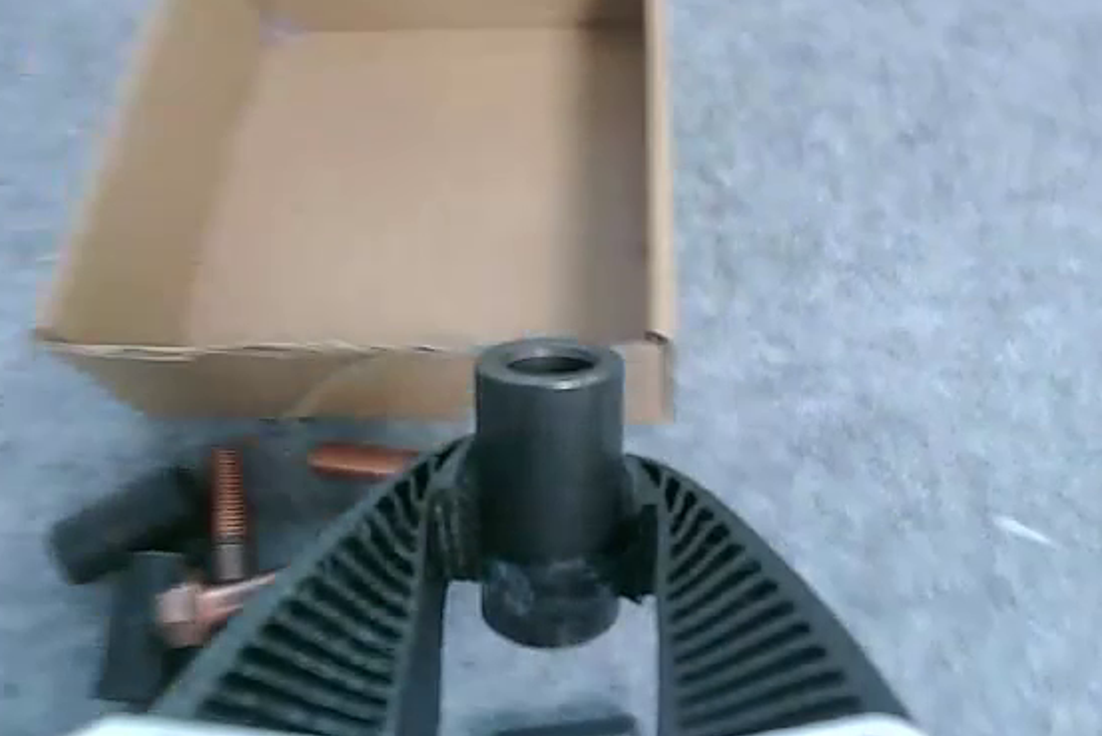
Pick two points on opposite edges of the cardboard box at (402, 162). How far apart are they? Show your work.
Real size: about 15.2 cm
Opposite edges: (102, 162), (668, 162)
Size in the image = 668 - 102 = 566 px
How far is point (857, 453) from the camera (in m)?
0.24
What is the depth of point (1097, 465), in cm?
24.0
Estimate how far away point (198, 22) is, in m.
0.29
